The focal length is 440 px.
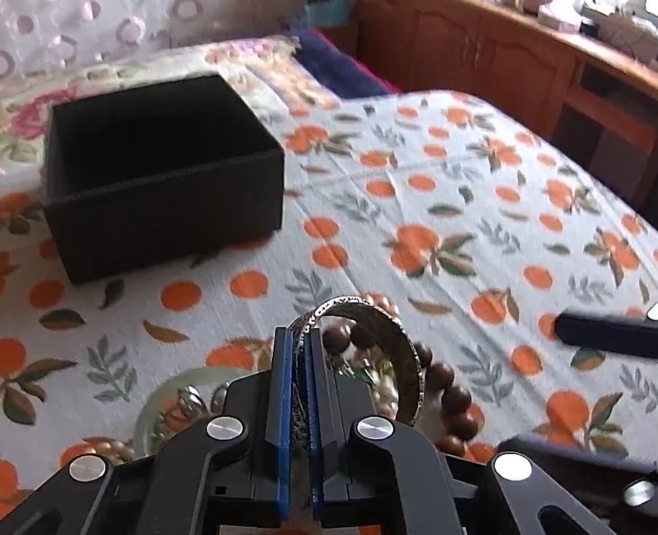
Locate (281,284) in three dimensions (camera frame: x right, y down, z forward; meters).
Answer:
(-0.025, 0.009, 0.234)

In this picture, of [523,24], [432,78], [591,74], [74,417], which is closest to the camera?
[74,417]

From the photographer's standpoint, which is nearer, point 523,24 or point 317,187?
point 317,187

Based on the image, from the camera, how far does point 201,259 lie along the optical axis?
0.785 feet

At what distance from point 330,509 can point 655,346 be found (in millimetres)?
156

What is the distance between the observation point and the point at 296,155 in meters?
0.325

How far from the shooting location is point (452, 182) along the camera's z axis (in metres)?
0.323

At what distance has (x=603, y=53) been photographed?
1.032 metres

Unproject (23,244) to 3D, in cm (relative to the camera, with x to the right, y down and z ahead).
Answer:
(-19.2, -1.1, 22.9)

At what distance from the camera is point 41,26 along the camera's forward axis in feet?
4.639

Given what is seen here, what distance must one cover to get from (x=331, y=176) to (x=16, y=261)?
0.221m

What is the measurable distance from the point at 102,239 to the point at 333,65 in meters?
1.171

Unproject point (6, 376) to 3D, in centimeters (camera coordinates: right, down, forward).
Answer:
(-15.5, 5.7, 16.8)

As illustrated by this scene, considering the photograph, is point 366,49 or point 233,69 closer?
point 233,69

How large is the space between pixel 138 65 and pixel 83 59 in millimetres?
859

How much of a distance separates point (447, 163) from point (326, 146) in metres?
0.100

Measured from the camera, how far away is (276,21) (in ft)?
6.531

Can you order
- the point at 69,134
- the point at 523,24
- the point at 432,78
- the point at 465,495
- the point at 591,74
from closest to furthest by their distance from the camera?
1. the point at 465,495
2. the point at 69,134
3. the point at 591,74
4. the point at 523,24
5. the point at 432,78

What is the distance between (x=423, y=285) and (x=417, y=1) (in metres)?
1.638

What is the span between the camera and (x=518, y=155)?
37.0cm

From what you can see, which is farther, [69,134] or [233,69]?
[233,69]

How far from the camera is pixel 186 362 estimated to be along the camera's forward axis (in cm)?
19.3

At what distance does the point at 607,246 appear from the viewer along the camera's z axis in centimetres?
29.1
